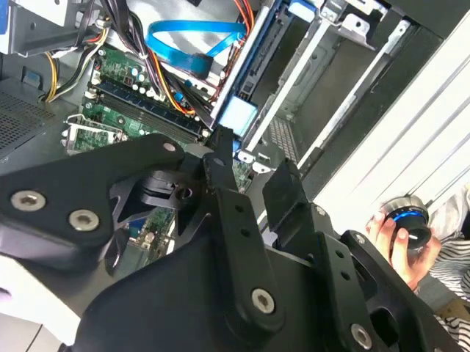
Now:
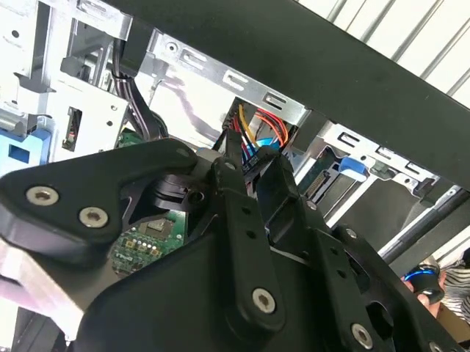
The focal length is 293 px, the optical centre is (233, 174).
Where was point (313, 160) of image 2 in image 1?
[267, 8]
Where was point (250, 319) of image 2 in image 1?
on the gripper
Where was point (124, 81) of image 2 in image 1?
out of view
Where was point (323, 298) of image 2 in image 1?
on the gripper
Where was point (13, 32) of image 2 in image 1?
out of view
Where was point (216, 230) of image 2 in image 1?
on the gripper
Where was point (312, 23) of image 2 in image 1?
out of view
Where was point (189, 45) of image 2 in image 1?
out of view
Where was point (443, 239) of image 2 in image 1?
[397, 88]
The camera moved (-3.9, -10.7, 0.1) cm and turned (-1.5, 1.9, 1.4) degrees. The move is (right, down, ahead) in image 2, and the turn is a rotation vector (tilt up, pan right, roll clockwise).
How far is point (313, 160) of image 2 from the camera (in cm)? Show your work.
Match in image 1: (267, 8)
Lens distortion: small
With the camera's turn undone = (267, 8) rotated by (1.5, -1.9, -1.4) degrees = (253, -2)
Disparity in y = -2 - 160 = -162 px
Pixels from centre = -2 - 174 = -176 px
Depth = (focal length * move down - pixels from centre * move ahead) / disparity = (293 * (-10.7) - (-176) * 0.1) / (-162) = (-3135.1 - (-17.6)) / (-162) = -3117.5 / (-162) = 19.2 cm
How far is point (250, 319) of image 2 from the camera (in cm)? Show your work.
Match in image 1: it moves with the camera, so can't triangulate
Estimated depth ~ 5.8 cm
